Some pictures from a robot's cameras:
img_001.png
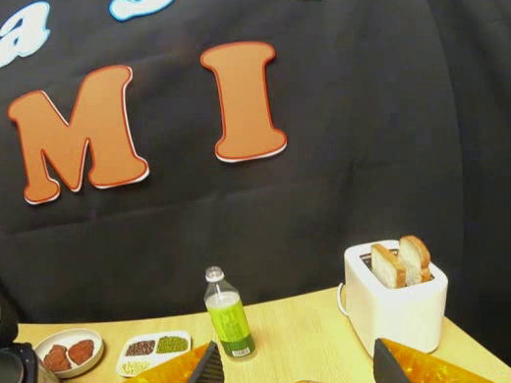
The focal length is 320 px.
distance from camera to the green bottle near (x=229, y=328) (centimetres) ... 48
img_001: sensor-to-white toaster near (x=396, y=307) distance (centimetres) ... 36
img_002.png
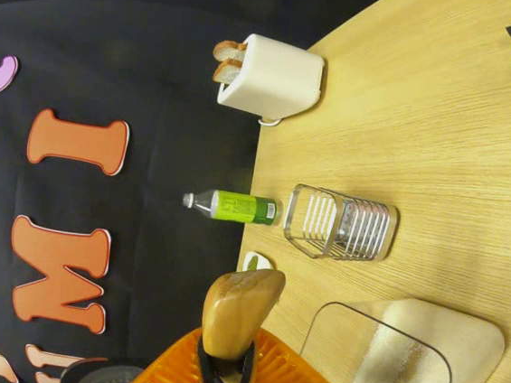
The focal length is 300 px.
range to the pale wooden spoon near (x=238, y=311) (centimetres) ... 10
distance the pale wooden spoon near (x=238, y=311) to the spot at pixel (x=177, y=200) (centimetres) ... 70
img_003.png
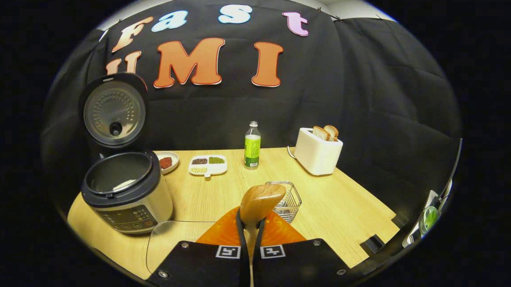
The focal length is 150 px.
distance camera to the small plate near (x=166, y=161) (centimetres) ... 55
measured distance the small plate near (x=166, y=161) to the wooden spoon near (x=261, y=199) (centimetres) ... 61
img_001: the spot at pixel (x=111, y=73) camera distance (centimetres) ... 62
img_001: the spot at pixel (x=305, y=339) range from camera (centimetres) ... 52
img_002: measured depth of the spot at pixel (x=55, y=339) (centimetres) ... 64
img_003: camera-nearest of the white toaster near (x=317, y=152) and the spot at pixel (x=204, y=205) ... spot at pixel (x=204, y=205)
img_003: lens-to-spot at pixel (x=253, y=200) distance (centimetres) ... 10
